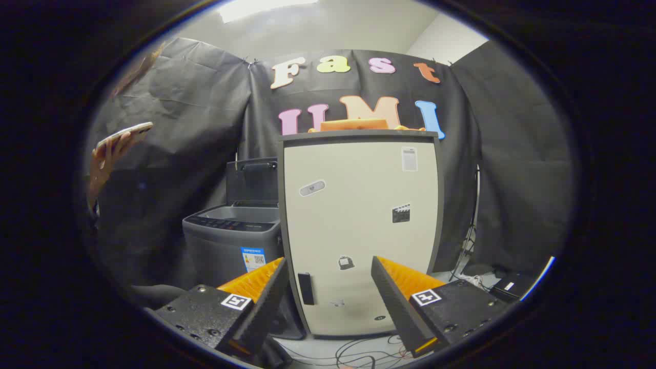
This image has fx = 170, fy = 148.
1. Any idea how far the stand leg at (469, 236) is from the grey top-loading washing machine at (230, 246), in metres? Round it.
1.23 metres.
2. Next: the tall cream cabinet at (361, 225) or the stand leg at (469, 236), which is closer to the camera?
The tall cream cabinet.
3. Let me know the depth of the grey top-loading washing machine at (230, 246). Give it in metres. Round it.
0.35 metres.
4. If you measured from the camera, would the spot at (318, 116) or the spot at (375, 311) be closer?
The spot at (375, 311).
